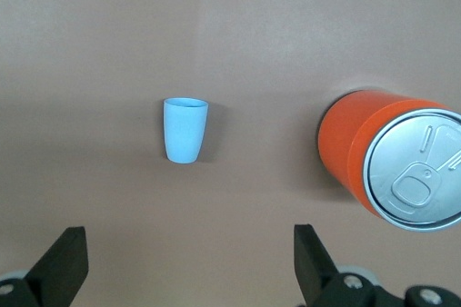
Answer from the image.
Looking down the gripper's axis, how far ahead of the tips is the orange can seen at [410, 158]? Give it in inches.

Approx. 11.1 inches.

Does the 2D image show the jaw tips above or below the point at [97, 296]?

The jaw tips appear above the point at [97, 296] in the 2D image.

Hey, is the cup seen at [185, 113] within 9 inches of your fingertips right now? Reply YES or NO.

NO

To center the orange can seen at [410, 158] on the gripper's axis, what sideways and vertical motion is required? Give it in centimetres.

The in-plane displacement from the gripper axis to the orange can seen at [410, 158] amounts to 26.8 centimetres right and 4.5 centimetres down.

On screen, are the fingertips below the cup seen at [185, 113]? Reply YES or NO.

YES.

